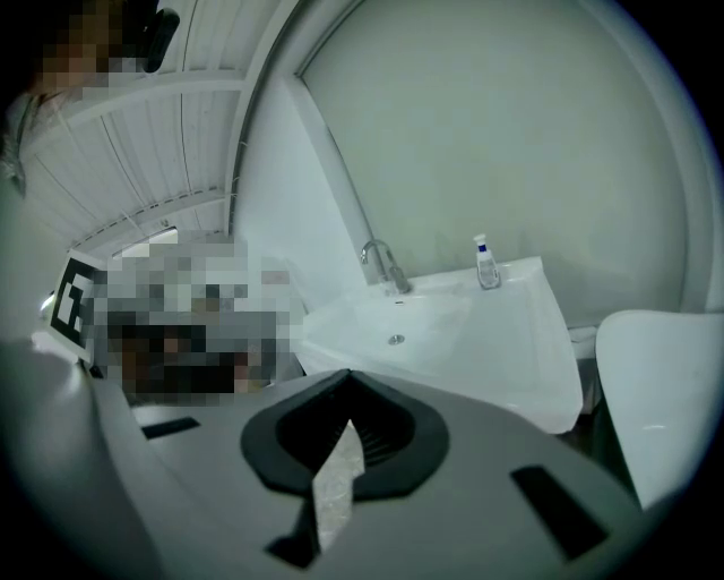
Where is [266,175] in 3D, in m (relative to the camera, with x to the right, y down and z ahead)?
(-0.824, -1.045, 1.268)

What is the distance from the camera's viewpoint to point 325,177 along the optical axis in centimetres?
82.8

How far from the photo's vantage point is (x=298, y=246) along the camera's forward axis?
4.374 ft

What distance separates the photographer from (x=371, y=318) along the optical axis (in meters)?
0.806

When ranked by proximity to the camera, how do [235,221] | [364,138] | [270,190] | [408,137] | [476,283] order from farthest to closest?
[235,221]
[270,190]
[364,138]
[408,137]
[476,283]

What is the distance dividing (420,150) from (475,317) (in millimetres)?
707

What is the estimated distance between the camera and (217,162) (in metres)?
1.524

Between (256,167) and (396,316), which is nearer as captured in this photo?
(396,316)

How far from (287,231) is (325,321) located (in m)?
0.979

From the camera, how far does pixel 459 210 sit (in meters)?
0.604

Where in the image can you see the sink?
(498, 351)

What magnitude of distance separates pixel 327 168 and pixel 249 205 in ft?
5.381

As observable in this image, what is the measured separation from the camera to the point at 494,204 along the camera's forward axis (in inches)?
19.83

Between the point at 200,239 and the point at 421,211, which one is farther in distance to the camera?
the point at 200,239

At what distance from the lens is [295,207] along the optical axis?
3.730 ft

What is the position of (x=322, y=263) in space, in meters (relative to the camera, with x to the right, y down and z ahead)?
(-0.242, -0.190, 1.173)

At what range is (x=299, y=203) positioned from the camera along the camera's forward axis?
109.1cm

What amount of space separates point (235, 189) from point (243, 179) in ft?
1.948
